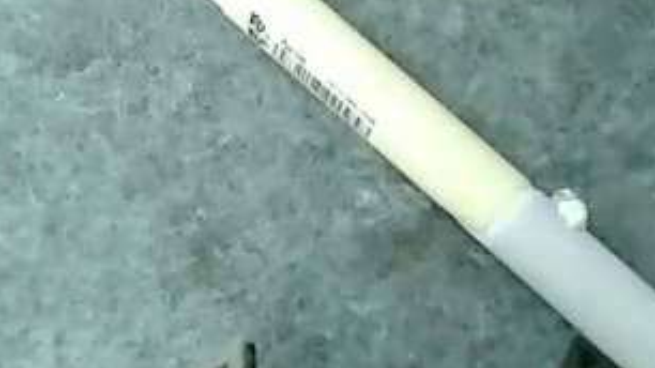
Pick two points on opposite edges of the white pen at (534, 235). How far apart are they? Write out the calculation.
Real size ≈ 1.5 cm
Endpoints: (507, 266), (572, 193)
Size in pixels = √((572 − 507)² + (266 − 193)²) = 98 px
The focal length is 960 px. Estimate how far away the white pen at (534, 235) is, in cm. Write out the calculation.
Distance from the camera = focal length × real size / size in pixels = 960 × 1.5 / 98 = 14.7 cm
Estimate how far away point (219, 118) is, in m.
0.162
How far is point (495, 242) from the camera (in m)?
0.148
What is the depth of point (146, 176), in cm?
16.1
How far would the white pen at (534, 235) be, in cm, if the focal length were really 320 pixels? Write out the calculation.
Distance from the camera = focal length × real size / size in pixels = 320 × 1.5 / 98 = 4.9 cm
